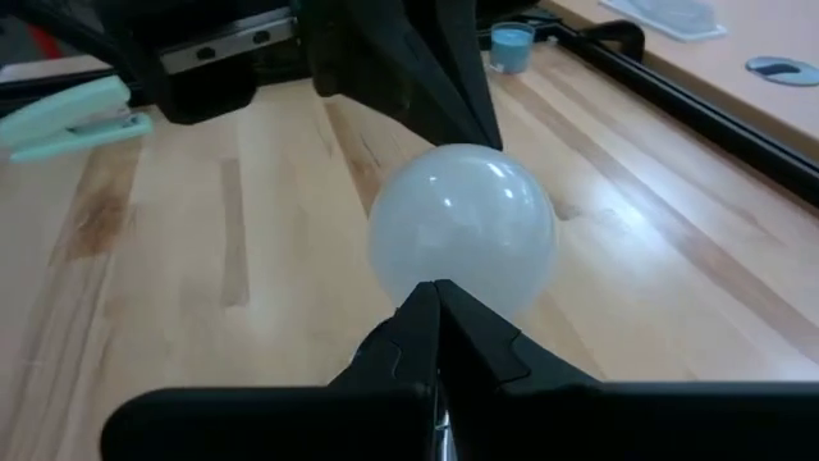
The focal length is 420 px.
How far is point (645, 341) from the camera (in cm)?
24.4
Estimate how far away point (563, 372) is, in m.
0.062
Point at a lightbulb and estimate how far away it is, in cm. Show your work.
Location: (462, 217)
Opposite edges: (370, 217), (555, 239)
Size in pixels = sqrt((555 - 370)^2 + (239 - 217)^2) = 186 px
Actual size ≈ 6.4 cm
Depth = focal length * actual size / size in pixels = 420 * 6.4 / 186 = 14.5 cm
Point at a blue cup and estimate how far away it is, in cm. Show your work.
Location: (513, 33)
Opposite edges: (492, 46), (530, 49)
Size in pixels = sqrt((530 - 492)^2 + (49 - 46)^2) = 38 px
Actual size ≈ 4.4 cm
Depth = focal length * actual size / size in pixels = 420 * 4.4 / 38 = 48.6 cm
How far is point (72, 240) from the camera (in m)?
0.311
